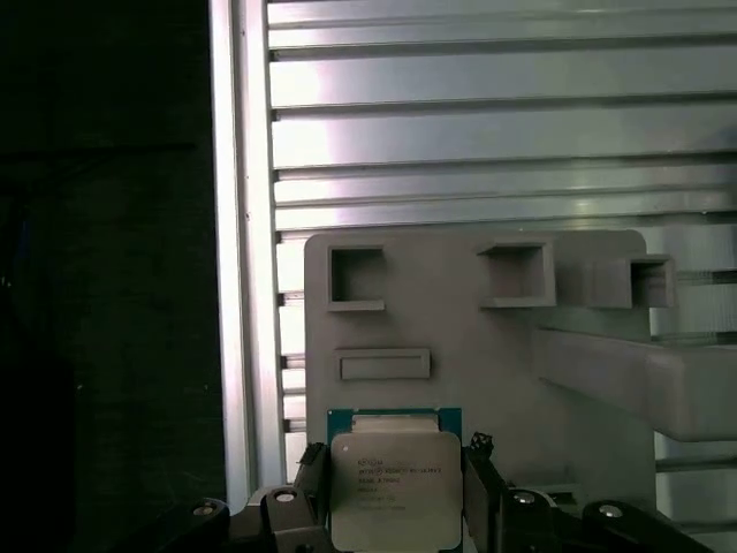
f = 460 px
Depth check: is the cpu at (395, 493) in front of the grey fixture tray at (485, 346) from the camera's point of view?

Yes.

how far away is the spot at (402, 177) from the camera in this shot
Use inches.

11.7 in.

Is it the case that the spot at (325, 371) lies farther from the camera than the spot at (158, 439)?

No.

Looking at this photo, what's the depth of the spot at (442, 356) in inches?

11.2 in.

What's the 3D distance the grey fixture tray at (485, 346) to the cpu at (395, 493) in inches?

6.1 in.

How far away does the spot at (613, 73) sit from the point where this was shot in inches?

11.8 in.

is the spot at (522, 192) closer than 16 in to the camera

Yes.

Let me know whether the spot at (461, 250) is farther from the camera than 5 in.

Yes.

